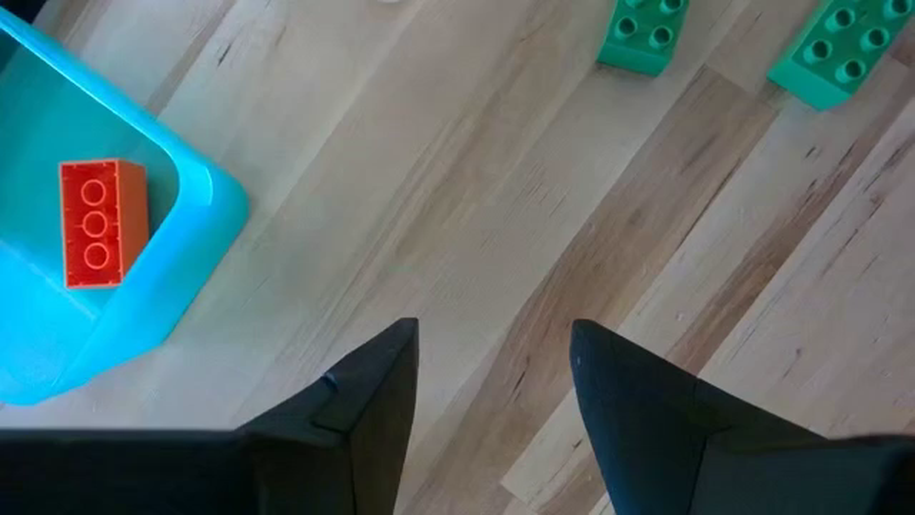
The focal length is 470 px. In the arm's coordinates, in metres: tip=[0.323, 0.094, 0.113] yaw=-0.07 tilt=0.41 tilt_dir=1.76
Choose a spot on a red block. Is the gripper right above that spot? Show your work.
Red block: pixel (100, 221)
Spot straight below the gripper: (508, 310)
Offset right in the picture ≈ -0.210 m
Offset up in the picture ≈ 0.045 m
Picture right, in the arm's axes = (cos(yaw), sin(yaw)) = (cos(-0.07), sin(-0.07)) = (0.998, -0.070)
Picture up, in the arm's axes = (-sin(yaw), cos(yaw)) = (0.070, 0.998)
Move = offset right × picture right + offset up × picture up = -0.210 × (0.998, -0.070) + 0.045 × (0.070, 0.998) = (-0.206, 0.060) m
Target = tip + move = (0.323, 0.094) + (-0.206, 0.060) = (0.117, 0.154) m
Length of the move = √((-0.206)² + 0.060²) = 0.215 m
Lined up (within 0.02 m)? 0.215 ≥ 0.02, so no
